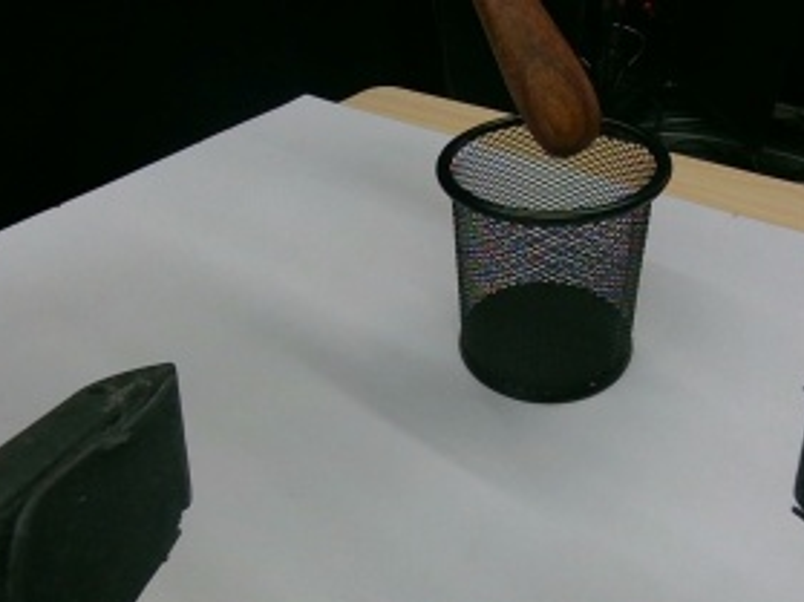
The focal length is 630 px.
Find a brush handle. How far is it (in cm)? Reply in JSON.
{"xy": [551, 90], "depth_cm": 21.0}
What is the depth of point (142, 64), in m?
0.735
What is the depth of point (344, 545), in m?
0.235
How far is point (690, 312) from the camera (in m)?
0.315
